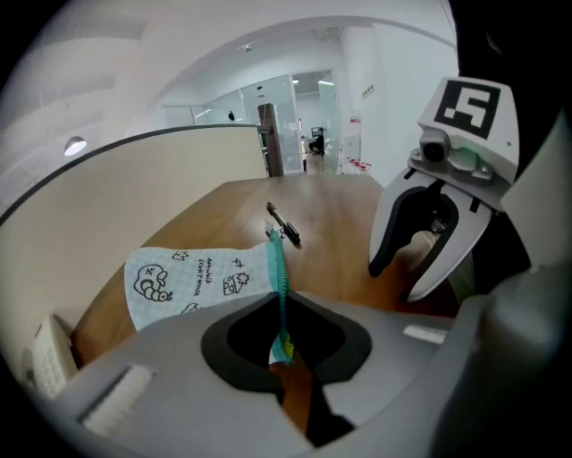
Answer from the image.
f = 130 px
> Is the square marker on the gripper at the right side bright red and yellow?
No, it's black and white.
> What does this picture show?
A gripper holds the edge of a pale pouch with cartoon drawings over a wooden table, with a pen lying further back, a second gripper on the right and a bright office in the background.
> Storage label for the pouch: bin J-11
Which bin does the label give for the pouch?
The label says the pouch goes in bin J-11.
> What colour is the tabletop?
Brown.
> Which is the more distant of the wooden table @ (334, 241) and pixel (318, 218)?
pixel (318, 218)
